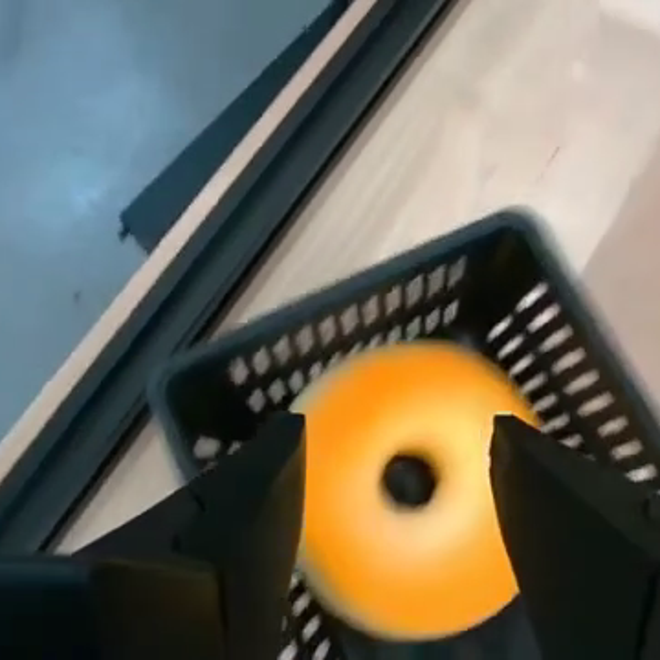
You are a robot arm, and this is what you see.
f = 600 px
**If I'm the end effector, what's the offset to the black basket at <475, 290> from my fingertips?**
Right: 0.032 m / up: 0.005 m / forward: 0.085 m

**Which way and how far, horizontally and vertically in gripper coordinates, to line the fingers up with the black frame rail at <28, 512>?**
Left: 0.109 m / down: 0.060 m

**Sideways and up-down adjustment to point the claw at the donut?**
Right: 0.005 m / down: 0.043 m

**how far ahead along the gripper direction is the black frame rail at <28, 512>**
0.059 m

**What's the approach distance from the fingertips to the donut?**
0.021 m

